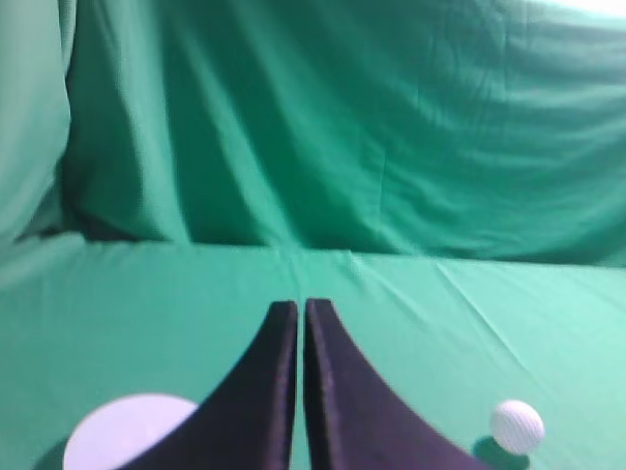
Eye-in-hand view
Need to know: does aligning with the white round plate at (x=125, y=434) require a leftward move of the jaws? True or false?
true
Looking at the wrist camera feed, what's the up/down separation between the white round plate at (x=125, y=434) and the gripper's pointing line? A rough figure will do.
0.22 metres down
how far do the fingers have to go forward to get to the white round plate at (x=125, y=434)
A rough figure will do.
0.19 metres
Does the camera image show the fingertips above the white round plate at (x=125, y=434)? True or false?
true
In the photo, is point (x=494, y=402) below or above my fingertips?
below
